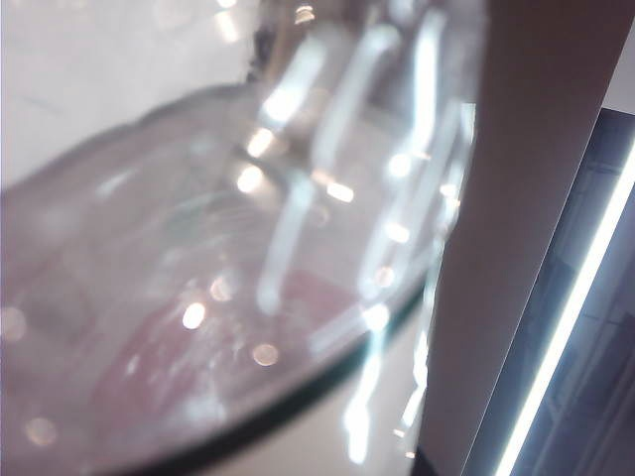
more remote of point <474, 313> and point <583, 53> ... point <474, 313>
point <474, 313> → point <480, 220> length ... 0.11 meters
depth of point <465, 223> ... 0.52 meters
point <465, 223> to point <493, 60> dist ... 0.18 meters
